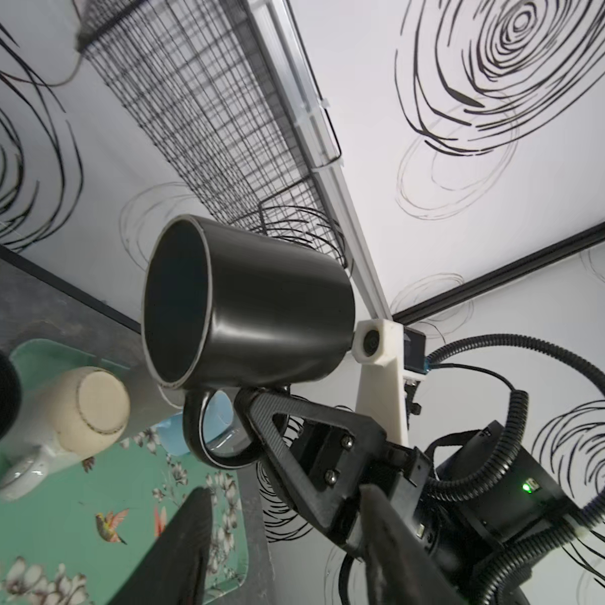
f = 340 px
Estimate the camera-relative 3D coordinates of the mug. Units: metres. Axes: x right, y down, z forward.
(-0.018, -0.001, 0.148)
Using the camera's axis convention (x right, y down, z forward), give the vector in metres that goes from the gripper's fingertips to the handle.
(-0.045, 0.005, 0.074)
